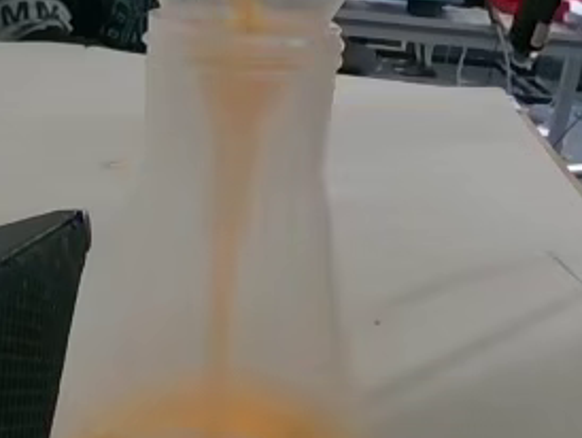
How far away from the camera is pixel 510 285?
37.6cm

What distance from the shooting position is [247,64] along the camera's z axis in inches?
6.38

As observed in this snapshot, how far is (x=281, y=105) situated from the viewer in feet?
0.55

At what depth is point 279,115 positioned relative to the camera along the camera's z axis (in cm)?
17.0

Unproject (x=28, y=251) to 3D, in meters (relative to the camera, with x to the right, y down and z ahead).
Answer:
(-0.026, 0.003, 0.083)

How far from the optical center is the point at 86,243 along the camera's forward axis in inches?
4.13

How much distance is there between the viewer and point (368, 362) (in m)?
0.30

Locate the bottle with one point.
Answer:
[226,296]

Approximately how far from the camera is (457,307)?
0.35 metres

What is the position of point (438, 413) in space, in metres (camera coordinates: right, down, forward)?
(0.048, 0.063, 0.275)

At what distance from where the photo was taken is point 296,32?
0.16 meters
